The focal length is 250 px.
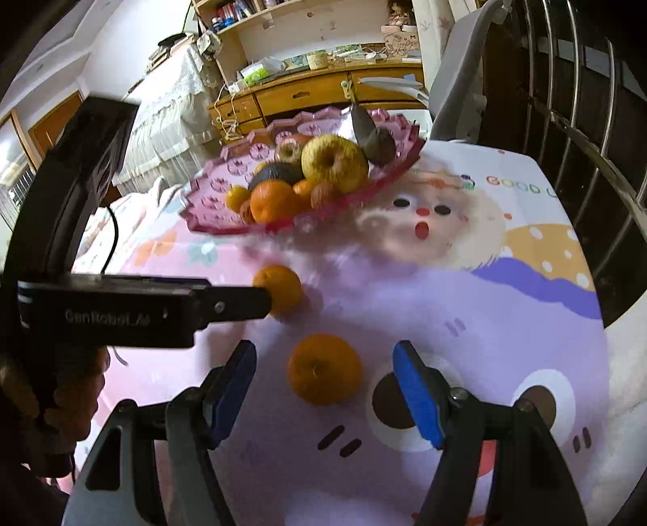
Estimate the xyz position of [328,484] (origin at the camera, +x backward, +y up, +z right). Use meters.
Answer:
(-0.117, -0.131, 0.002)

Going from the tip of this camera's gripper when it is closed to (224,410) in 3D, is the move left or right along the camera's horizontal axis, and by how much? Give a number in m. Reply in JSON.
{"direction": "left", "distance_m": 0.037}

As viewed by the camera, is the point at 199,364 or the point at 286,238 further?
the point at 286,238

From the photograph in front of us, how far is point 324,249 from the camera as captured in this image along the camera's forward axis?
236mm

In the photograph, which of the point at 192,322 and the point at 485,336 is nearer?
the point at 192,322

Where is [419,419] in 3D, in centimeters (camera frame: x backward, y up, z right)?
(-7.9, -5.4, 3.7)

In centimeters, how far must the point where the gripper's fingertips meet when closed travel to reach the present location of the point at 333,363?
1.2

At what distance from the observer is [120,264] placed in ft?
1.940

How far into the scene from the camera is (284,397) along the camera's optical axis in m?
0.161

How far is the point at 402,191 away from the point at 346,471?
0.275 m

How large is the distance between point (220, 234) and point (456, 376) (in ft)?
0.648

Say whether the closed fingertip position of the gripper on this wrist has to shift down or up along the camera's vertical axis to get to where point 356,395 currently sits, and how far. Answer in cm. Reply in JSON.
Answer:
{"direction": "down", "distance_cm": 4.1}

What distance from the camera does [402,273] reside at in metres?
0.199

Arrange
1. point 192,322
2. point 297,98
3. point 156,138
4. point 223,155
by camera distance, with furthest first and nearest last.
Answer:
point 156,138 → point 297,98 → point 223,155 → point 192,322

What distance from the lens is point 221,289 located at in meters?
0.114

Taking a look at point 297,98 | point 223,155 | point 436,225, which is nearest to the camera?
point 436,225

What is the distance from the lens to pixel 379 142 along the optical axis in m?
0.185

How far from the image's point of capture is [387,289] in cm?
19.4

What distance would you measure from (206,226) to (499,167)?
0.370 meters

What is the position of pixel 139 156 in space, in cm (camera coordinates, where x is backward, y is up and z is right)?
(-133.5, 94.0, -142.7)

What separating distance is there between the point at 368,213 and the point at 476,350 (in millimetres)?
172

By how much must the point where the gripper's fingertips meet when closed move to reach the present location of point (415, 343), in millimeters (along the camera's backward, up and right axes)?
(-33, -9, 63)

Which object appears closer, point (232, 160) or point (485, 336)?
point (485, 336)

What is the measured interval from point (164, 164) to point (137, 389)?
176.5 centimetres

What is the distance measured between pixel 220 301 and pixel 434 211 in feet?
0.722

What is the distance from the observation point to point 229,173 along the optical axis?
0.306m

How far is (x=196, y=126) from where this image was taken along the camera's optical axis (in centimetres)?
114.7
